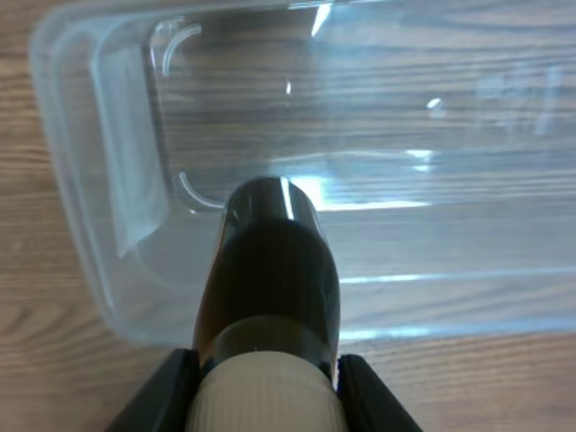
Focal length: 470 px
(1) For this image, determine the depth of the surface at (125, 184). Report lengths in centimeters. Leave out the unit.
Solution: 26.6
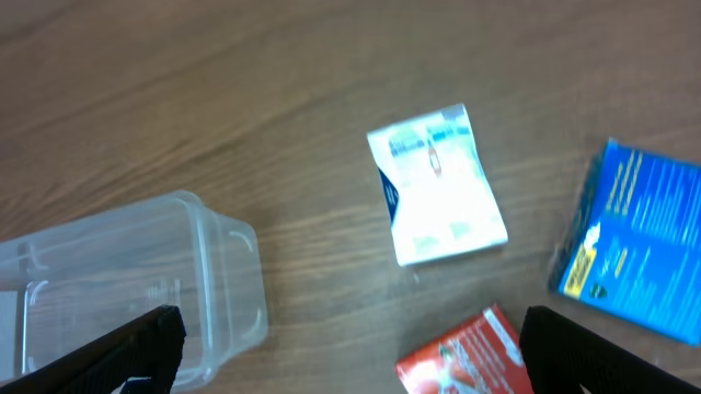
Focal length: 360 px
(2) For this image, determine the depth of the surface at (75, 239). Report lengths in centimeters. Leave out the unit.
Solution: 29.8
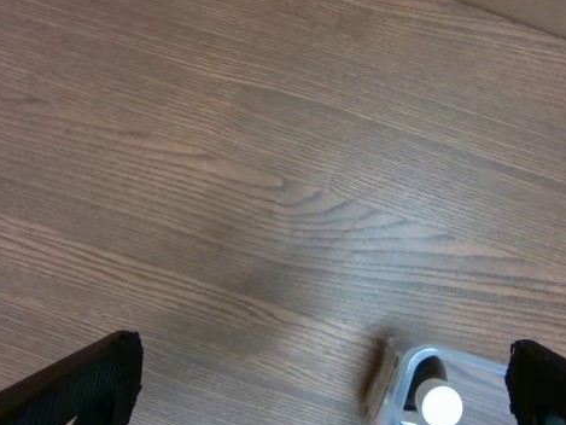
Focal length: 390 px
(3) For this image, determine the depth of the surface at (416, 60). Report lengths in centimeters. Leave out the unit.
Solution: 41.5
